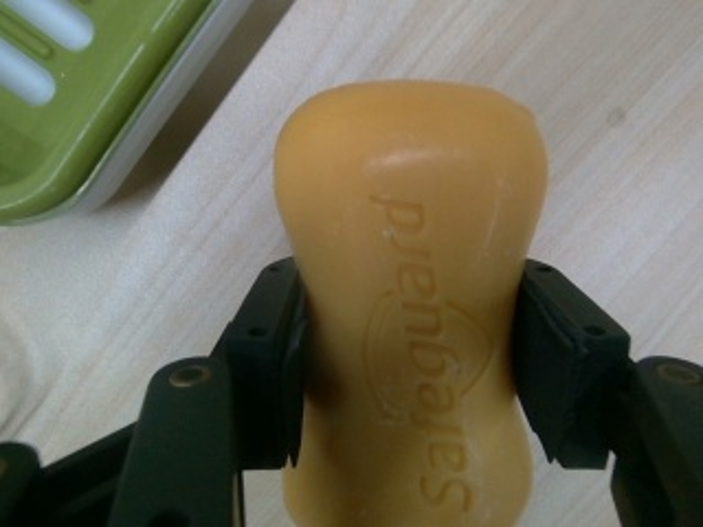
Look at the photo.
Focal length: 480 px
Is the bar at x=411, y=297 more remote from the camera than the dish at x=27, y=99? Nope.
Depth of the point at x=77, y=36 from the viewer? 12.4 centimetres or so.
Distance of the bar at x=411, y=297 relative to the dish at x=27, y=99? Estimated: 11.4 centimetres.
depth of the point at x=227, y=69 Around 13.6 centimetres.
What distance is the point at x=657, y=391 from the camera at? That's 6.3 centimetres.
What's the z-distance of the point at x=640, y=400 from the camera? It's about 6.5 centimetres away.
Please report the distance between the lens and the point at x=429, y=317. The camera is 7.8 centimetres from the point at x=429, y=317.
